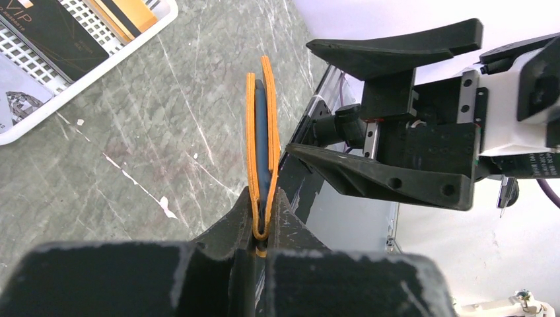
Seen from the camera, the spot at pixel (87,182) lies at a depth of 29.2 centimetres.
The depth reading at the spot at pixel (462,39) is 19.8 centimetres.
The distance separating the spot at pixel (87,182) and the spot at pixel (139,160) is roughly 6.1 centimetres.
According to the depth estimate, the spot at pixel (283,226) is 9.2 centimetres from the camera.
